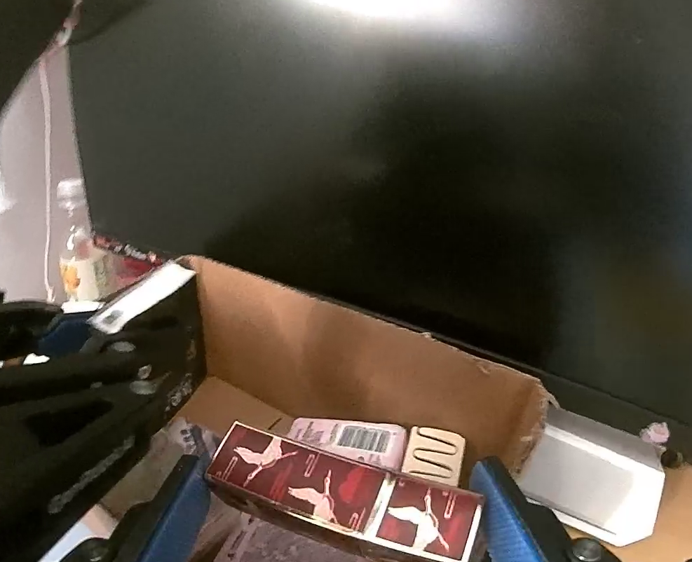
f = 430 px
If I'm looking through this camera, how far away is the spot at pixel (97, 422)?
Approximately 80 mm.
Quick one: depth of the spot at pixel (399, 321)?
Approximately 228 mm.
Distance of the red crane-patterned box at (348, 496) from the lens?
Approximately 97 mm.
